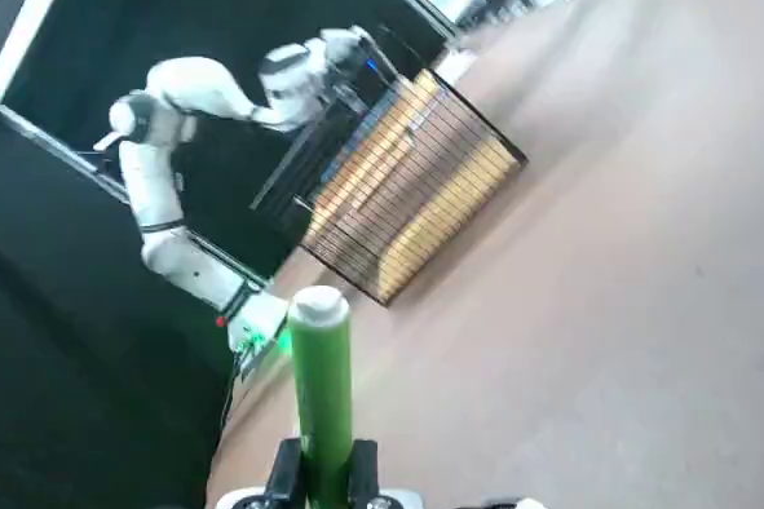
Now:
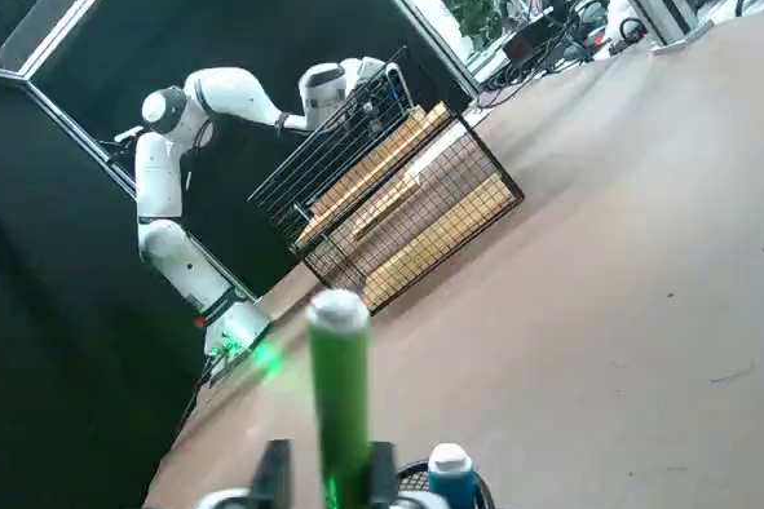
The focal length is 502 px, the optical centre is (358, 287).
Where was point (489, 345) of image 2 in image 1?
[519, 330]
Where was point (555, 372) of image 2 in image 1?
[592, 360]
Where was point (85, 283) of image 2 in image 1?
[101, 302]
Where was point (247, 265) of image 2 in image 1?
[257, 252]
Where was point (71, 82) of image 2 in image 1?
[41, 96]
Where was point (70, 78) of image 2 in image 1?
[39, 92]
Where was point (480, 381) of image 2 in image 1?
[516, 371]
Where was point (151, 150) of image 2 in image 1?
[134, 160]
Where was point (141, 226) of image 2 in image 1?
[144, 236]
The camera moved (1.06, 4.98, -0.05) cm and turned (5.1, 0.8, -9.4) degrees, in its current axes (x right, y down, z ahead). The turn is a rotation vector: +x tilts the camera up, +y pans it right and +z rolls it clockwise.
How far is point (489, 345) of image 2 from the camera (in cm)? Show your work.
Same point in image 1: (519, 330)
Lens distortion: small
Without the rotation = (519, 330) rotated by (-5.1, -0.8, 9.4) degrees = (501, 401)
Shift in y = 401 - 345 = 56 px
Pixels from centre = 401 - 287 = 114 px
Depth = (focal length * move down - pixels from centre * move ahead) / shift = (502 * 4.98 - 114 * (-0.05)) / 56 = (2499.96 - (-5.7)) / 56 = 2505.66 / 56 = 44.7 cm
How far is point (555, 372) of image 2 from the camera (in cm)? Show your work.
Same point in image 1: (592, 360)
Lens distortion: small
Without the rotation = (592, 360) rotated by (-5.1, -0.8, 9.4) degrees = (569, 443)
Shift in y = 443 - 372 = 71 px
Pixels from centre = 443 - 287 = 156 px
Depth = (focal length * move down - pixels from centre * move ahead) / shift = (502 * 4.98 - 156 * (-0.05)) / 71 = (2499.96 - (-7.8)) / 71 = 2507.76 / 71 = 35.3 cm
